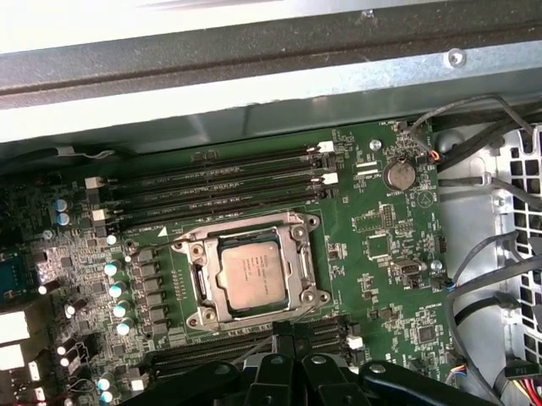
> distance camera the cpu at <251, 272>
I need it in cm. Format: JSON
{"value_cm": 22.6}
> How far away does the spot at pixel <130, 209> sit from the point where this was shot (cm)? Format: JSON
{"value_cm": 22.2}
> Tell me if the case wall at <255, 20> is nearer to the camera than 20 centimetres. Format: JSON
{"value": true}
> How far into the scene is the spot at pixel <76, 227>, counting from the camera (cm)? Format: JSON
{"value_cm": 22.1}
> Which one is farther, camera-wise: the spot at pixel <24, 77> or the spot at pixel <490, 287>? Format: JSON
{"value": "spot at pixel <490, 287>"}
